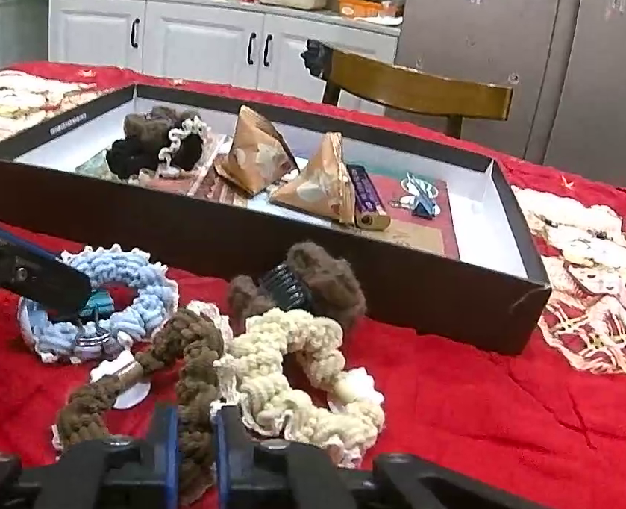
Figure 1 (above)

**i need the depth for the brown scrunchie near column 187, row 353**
Depth: 17 centimeters.

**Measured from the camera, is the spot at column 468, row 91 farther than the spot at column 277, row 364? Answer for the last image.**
yep

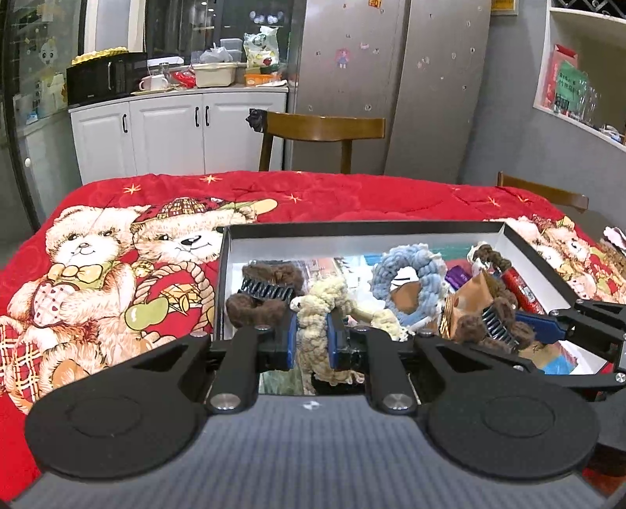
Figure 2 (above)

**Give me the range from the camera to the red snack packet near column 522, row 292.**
The camera is 21 centimeters from the red snack packet near column 522, row 292.

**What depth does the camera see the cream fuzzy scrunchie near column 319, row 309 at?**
Looks like 14 centimeters.

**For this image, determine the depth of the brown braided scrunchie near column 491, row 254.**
25 centimeters or so.

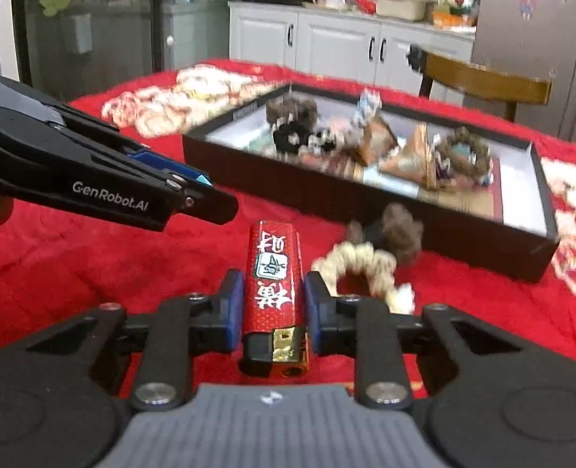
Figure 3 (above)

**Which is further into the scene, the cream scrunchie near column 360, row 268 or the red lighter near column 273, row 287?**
The cream scrunchie is further away.

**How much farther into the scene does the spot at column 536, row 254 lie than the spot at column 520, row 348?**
by 17 centimeters

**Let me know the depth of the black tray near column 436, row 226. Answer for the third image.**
Its depth is about 27 centimeters.

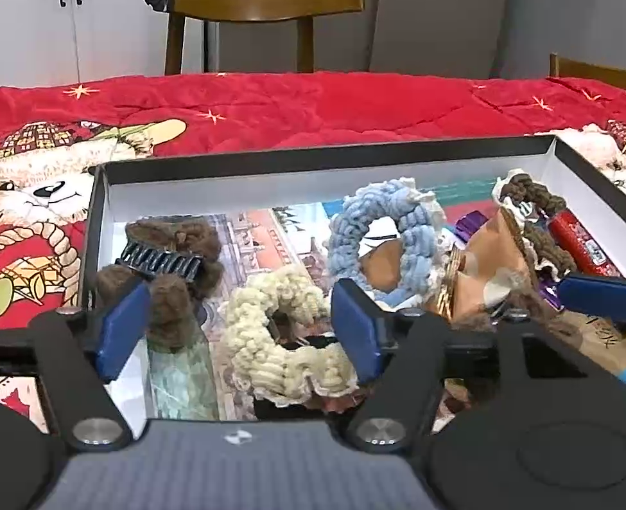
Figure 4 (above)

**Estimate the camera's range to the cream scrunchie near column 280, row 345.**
Estimated at 17 centimeters.

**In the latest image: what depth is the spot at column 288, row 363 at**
It's 16 centimeters away.

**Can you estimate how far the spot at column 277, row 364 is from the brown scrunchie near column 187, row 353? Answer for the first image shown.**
roughly 3 centimeters

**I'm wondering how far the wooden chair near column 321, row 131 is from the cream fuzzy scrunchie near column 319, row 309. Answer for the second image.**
Looks like 89 centimeters.

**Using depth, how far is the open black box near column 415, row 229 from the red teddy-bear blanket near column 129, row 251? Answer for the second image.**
approx 29 centimeters

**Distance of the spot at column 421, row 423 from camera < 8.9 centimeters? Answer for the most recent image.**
yep

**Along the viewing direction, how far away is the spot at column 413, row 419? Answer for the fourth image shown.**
The camera is 7 centimeters from the spot at column 413, row 419.

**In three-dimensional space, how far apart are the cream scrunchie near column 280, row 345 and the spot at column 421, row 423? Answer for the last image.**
Approximately 10 centimeters.

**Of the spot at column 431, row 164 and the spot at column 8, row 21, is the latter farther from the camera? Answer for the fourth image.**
yep

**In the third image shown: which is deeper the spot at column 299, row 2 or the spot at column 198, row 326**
That would be the spot at column 299, row 2.

